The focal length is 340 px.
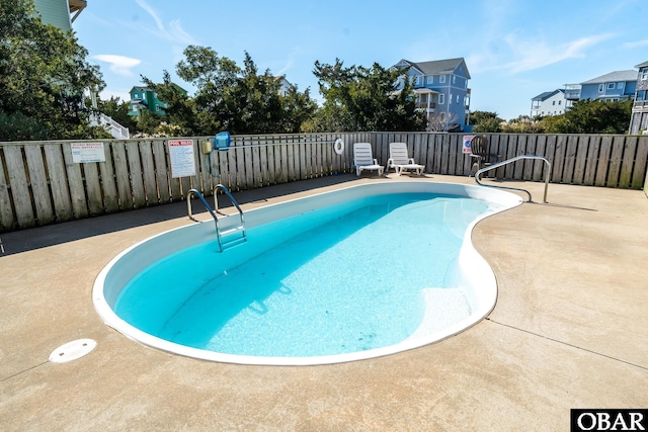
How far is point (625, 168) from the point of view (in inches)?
298

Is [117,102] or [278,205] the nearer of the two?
[278,205]

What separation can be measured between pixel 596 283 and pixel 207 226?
4.59 meters

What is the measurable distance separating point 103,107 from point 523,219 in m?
13.9

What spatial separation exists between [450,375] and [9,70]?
39.6 ft

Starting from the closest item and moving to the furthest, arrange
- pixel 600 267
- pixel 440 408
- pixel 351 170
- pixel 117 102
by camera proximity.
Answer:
1. pixel 440 408
2. pixel 600 267
3. pixel 351 170
4. pixel 117 102

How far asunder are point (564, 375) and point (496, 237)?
2606mm

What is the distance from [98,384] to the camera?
178 centimetres

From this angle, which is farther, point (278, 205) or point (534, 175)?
point (534, 175)

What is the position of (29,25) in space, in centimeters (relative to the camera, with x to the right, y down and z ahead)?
(-820, -531, 957)

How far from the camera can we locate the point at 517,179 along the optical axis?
8797 mm

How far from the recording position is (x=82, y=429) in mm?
1484

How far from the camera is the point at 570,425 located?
1483 millimetres

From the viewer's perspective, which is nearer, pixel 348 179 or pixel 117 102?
pixel 348 179

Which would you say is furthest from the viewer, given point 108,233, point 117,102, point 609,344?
point 117,102

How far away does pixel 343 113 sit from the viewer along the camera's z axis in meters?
16.8

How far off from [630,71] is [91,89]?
61.9 metres

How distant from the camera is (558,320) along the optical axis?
2.36m

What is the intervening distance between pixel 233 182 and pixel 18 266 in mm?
4277

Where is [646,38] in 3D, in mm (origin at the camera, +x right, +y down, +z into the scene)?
(15336, -8426, 16328)

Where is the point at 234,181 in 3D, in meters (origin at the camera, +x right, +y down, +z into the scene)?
(-1.93, -0.74, 7.40)

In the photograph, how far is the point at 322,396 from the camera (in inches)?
65.6

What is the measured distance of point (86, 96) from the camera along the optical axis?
11.3 m
